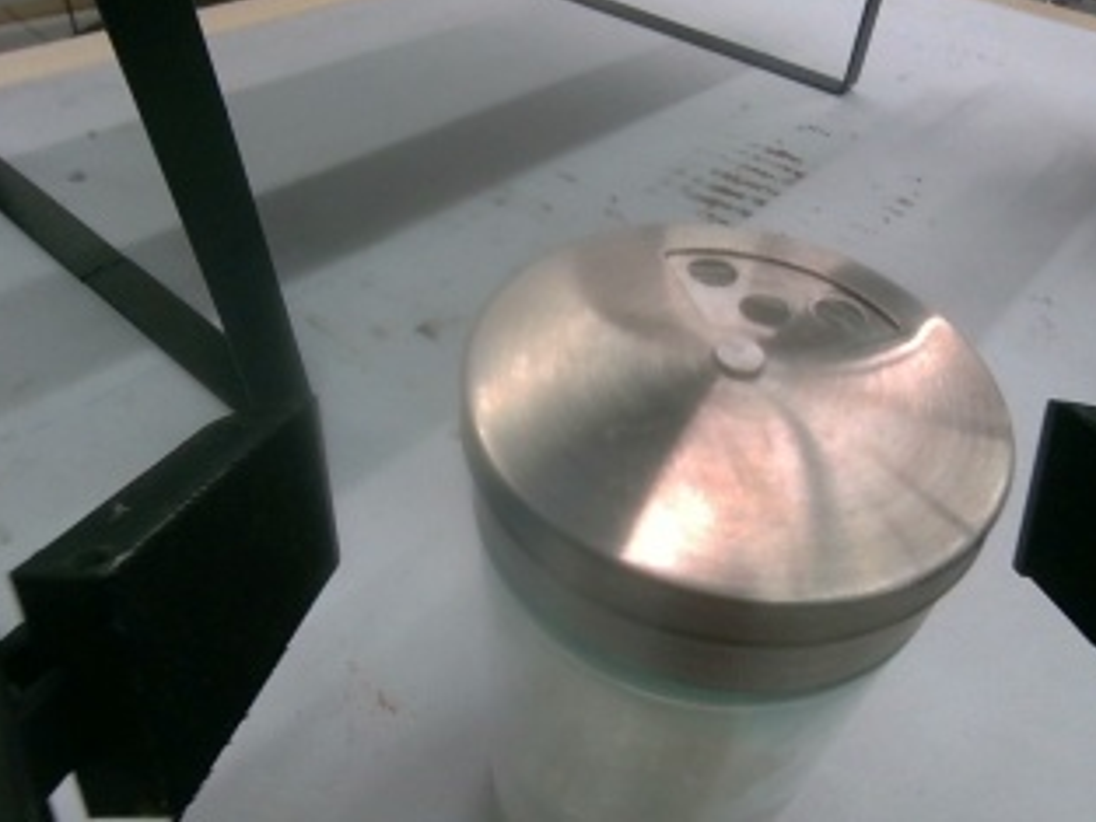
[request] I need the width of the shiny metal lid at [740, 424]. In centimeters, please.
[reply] 4.4 centimeters
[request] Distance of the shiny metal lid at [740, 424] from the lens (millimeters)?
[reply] 64 millimeters
